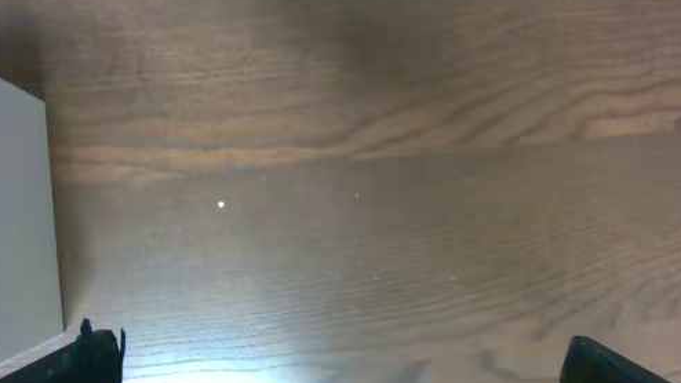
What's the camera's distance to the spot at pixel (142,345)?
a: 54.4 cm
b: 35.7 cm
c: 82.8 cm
b: 35.7 cm

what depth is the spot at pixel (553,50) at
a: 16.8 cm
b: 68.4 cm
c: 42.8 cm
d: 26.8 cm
c: 42.8 cm

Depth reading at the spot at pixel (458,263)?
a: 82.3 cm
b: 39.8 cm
b: 39.8 cm

